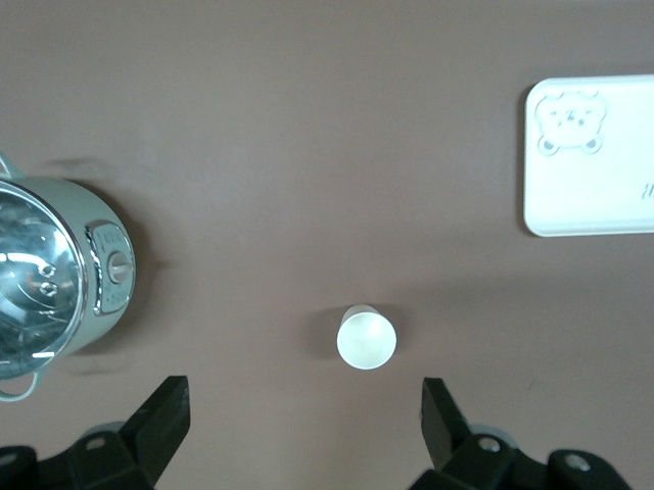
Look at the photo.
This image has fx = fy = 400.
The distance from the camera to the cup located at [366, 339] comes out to 20.3 inches.
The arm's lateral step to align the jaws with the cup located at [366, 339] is 2.2 inches right.
